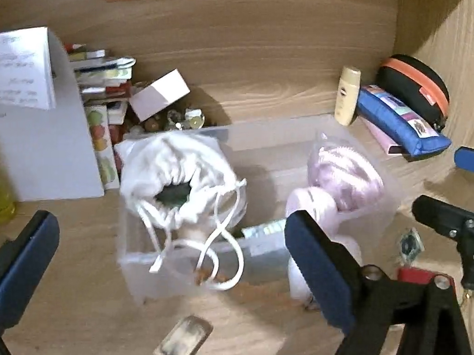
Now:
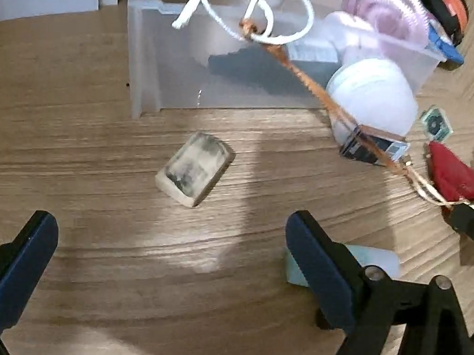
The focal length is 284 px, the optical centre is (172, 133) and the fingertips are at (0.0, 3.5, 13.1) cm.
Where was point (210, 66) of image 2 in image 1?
[186, 278]
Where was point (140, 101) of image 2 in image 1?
[140, 297]
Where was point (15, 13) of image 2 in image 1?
[35, 195]
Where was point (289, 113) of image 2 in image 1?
[259, 285]
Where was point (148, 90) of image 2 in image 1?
[143, 293]
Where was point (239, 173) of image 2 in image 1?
[215, 341]
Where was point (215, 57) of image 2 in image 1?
[188, 274]
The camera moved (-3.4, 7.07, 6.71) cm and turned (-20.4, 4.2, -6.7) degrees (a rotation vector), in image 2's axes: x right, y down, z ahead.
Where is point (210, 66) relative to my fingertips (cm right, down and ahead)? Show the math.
Match in image 1: (186, 278)
Lens distortion: too large to triangulate
Depth: about 15.1 cm
Right of the camera = (x - centre x) * depth / focal length = (210 - 172) * 15.1 / 284 = 2.0 cm
Down from the camera = (y - centre y) * depth / focal length = (66 - 133) * 15.1 / 284 = -3.6 cm
From the fingertips = (right, down, depth) - fingertips = (2.0, -3.6, 15.1) - (0.0, 3.5, 13.1) = (2.0, -7.1, 2.0) cm
Between the fingers? no
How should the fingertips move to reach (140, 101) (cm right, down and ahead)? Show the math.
Match in image 1: (140, 297)
Lens distortion: too large to triangulate
Depth: about 16.7 cm
Right of the camera = (x - centre x) * depth / focal length = (140 - 172) * 16.7 / 284 = -1.9 cm
Down from the camera = (y - centre y) * depth / focal length = (101 - 133) * 16.7 / 284 = -1.9 cm
From the fingertips = (right, down, depth) - fingertips = (-1.9, -1.9, 16.7) - (0.0, 3.5, 13.1) = (-1.9, -5.4, 3.6) cm
Between the fingers? no
